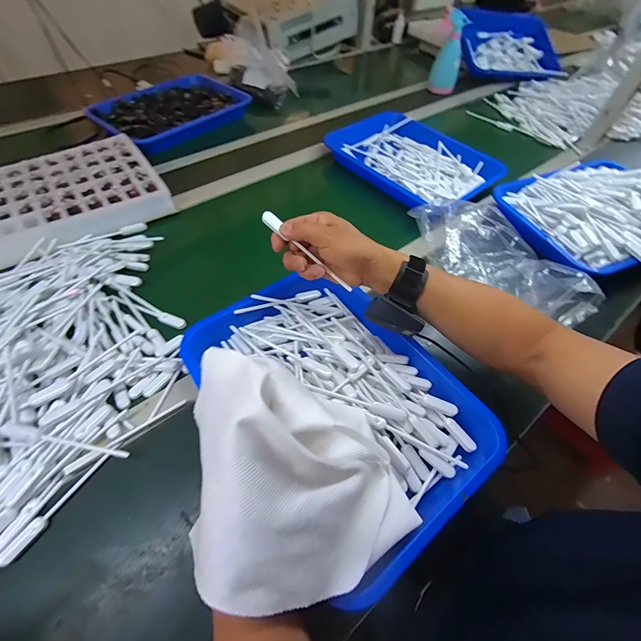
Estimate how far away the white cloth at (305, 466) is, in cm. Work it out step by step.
Opposite edges: (261, 357), (261, 618)
True size ~ 23.6 cm
Size in the image = 618 - 357 = 261 px
Focal length ~ 320 px
Distance from the camera = focal length * true size / size in the image = 320 * 23.6 / 261 = 28.9 cm
